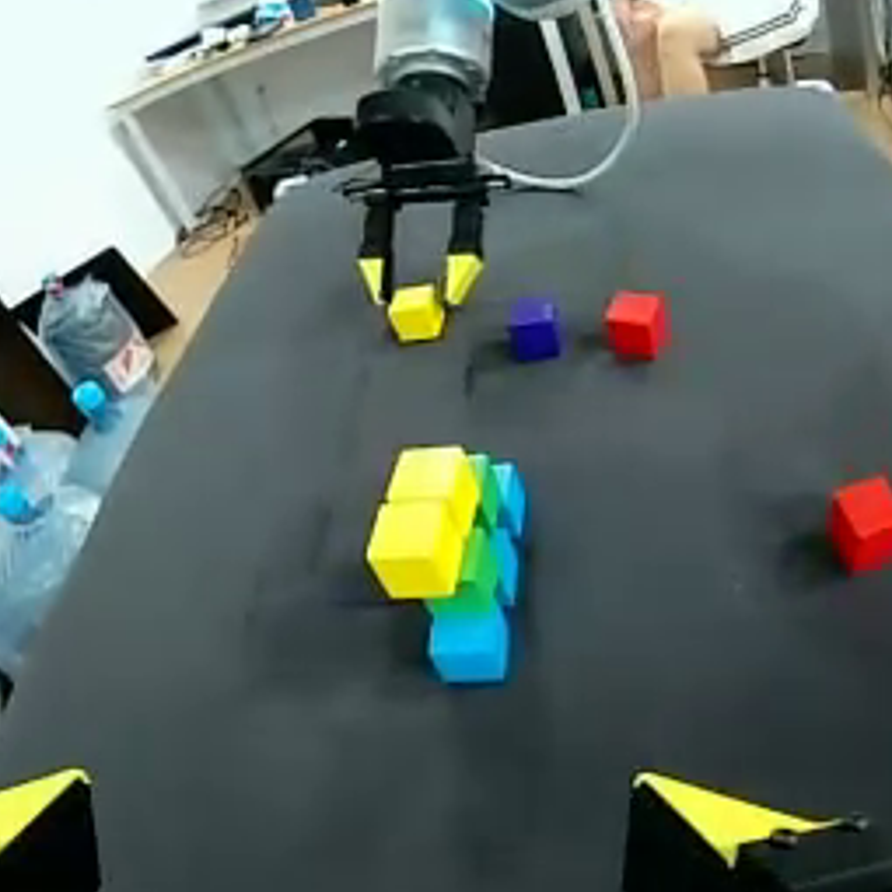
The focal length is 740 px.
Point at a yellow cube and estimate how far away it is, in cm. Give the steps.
Position in the image: (411, 543)
Edges: (418, 501), (418, 596)
Size in pixels = 596 - 501 = 95 px
Real size ~ 4.0 cm
Depth = focal length * real size / size in pixels = 740 * 4.0 / 95 = 31.2 cm
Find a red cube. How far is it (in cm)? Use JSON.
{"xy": [869, 526], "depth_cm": 27.8}
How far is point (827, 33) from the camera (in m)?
1.951
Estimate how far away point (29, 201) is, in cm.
228.9
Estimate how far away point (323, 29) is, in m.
2.142
